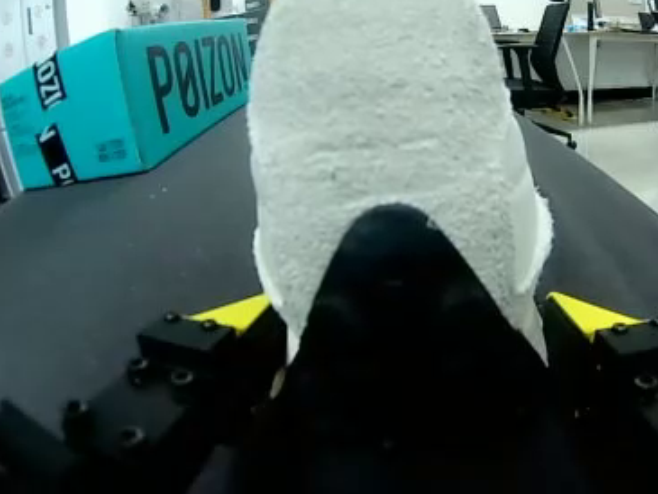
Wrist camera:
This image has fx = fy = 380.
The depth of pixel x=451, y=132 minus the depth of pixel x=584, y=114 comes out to -235.0 cm.
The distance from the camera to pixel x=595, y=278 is 13.2 cm.
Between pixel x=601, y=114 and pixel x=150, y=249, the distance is 348.3 cm.
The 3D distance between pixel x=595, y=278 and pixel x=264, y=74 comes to 14.9 cm.
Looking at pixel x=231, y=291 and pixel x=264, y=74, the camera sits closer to pixel x=264, y=74.
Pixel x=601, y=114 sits 249.1 cm from the camera.
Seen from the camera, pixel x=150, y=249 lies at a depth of 23.1 cm.
